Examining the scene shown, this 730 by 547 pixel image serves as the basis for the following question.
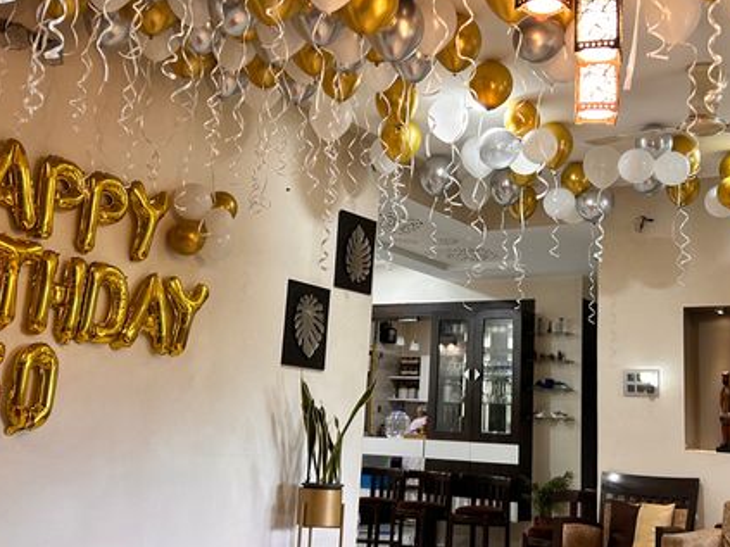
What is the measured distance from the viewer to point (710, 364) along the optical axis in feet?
24.7

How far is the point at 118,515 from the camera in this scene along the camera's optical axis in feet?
15.8

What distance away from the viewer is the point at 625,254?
758cm

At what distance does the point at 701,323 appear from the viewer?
25.0ft

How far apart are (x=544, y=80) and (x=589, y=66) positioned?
2.15 m

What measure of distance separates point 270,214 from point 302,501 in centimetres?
171

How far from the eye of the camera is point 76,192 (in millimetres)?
4617

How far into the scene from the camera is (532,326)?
34.3 ft

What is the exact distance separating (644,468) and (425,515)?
3.21 metres

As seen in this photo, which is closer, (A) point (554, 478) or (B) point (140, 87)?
(B) point (140, 87)

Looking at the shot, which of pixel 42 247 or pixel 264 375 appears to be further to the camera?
pixel 264 375

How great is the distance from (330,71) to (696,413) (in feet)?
15.0

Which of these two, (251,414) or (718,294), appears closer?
(251,414)

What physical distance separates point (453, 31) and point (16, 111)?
2.07 metres

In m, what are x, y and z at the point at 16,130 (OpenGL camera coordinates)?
(-1.63, 0.67, -4.42)

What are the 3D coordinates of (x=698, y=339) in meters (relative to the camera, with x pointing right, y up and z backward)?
(2.71, -0.53, -7.63)

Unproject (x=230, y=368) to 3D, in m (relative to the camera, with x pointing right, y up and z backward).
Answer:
(-0.77, -0.54, -5.50)

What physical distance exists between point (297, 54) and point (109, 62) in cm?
112

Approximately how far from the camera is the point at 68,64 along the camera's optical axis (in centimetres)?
469

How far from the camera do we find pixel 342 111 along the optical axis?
477 cm

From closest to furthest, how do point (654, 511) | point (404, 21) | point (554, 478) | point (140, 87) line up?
point (404, 21)
point (140, 87)
point (654, 511)
point (554, 478)

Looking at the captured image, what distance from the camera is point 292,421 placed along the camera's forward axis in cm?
587

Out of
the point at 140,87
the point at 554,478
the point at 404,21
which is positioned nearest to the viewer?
the point at 404,21
